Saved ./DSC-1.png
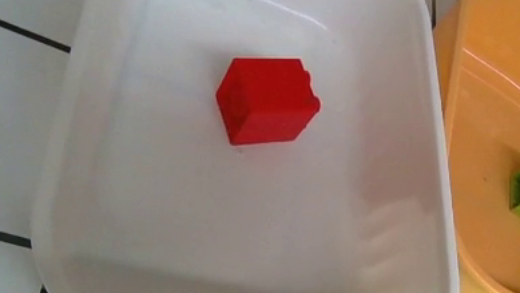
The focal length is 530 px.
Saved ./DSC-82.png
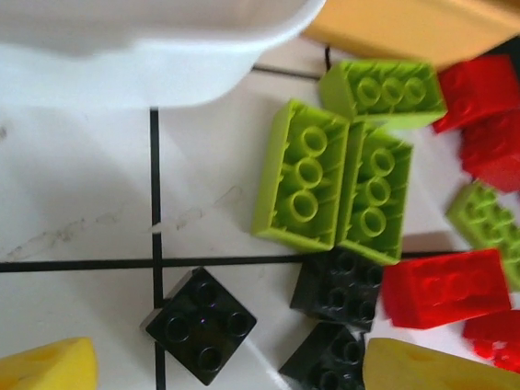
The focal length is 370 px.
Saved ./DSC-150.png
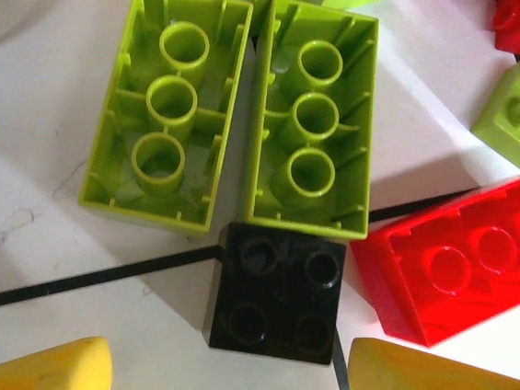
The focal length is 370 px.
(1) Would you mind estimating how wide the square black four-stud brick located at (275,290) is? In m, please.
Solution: Approx. 0.031 m
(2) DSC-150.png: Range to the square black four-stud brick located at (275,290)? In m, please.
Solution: Approx. 0.090 m
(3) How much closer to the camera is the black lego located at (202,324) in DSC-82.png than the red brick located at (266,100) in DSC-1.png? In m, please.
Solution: 0.121 m
